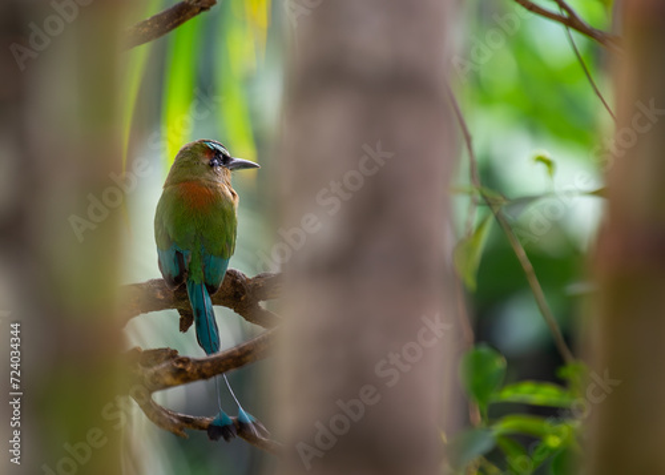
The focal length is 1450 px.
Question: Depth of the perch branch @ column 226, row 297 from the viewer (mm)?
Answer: I'd say 1560 millimetres.

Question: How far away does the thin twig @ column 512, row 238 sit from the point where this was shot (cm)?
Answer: 165 centimetres, roughly.

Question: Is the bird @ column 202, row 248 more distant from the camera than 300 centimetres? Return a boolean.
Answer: False

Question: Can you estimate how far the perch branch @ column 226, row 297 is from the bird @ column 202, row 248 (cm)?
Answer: They're about 7 centimetres apart.

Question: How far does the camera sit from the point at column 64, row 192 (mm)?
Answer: About 971 millimetres.

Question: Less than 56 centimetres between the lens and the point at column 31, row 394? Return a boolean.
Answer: False

